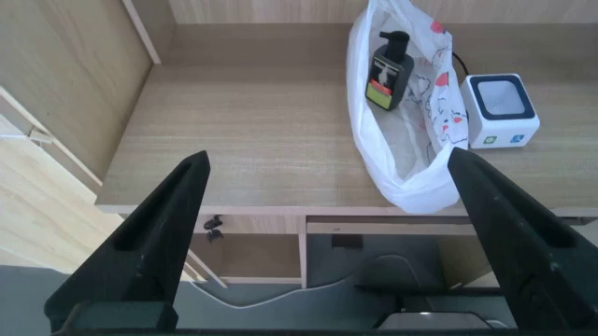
- Guess how far the surface at <215, 15> is from the lens. Measure in centimetres.
- 68.4 centimetres
- What is the depth value of the shopping bag at pixel <417, 187> (centimetres)?
- 38.7 centimetres
- Please tell me the depth of the bench at pixel <242, 140> as seen from the camera. Measure in centimetres.
- 51.7 centimetres
